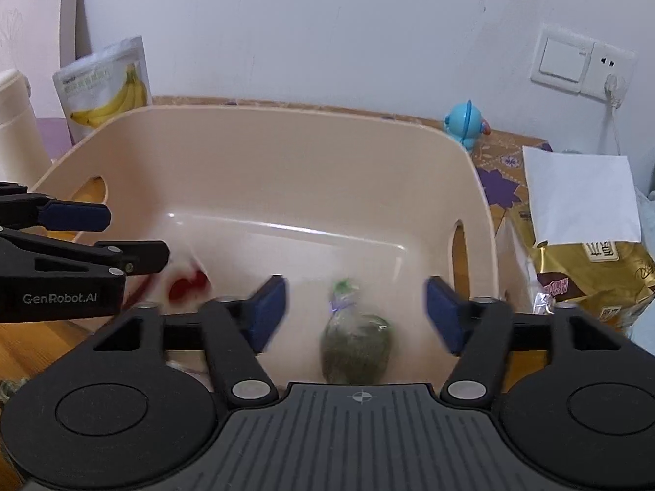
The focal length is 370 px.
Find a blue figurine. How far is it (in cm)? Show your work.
Pixel: (463, 123)
Edge pixels: (451, 110), (478, 136)
Size in pixels = sqrt((478 - 451)^2 + (136 - 110)^2) = 37 px
Physical size: about 4.7 cm
Depth = focal length * physical size / size in pixels = 370 * 4.7 / 37 = 47.0 cm
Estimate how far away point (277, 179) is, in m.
0.306
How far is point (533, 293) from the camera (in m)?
0.230
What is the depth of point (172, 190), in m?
0.321
